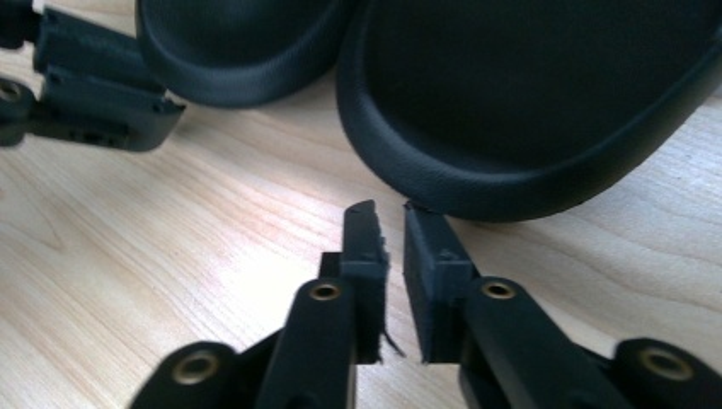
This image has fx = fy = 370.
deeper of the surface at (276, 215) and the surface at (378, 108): the surface at (276, 215)
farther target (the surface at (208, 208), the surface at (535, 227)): the surface at (208, 208)
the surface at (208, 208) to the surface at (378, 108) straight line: 9.4 centimetres
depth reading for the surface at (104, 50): 12.3 centimetres
